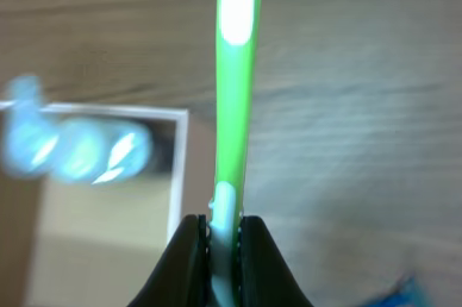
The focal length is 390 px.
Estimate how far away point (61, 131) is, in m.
0.224
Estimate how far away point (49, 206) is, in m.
0.390
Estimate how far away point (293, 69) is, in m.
0.359
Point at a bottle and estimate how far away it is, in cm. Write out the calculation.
Position in the image: (89, 149)
Opposite edges: (5, 124), (152, 140)
Size in the image = √((152 - 5)² + (140 - 124)²) = 148 px
True size ≈ 9.4 cm
Distance from the camera = focal length · true size / size in the image = 390 · 9.4 / 148 = 24.8 cm
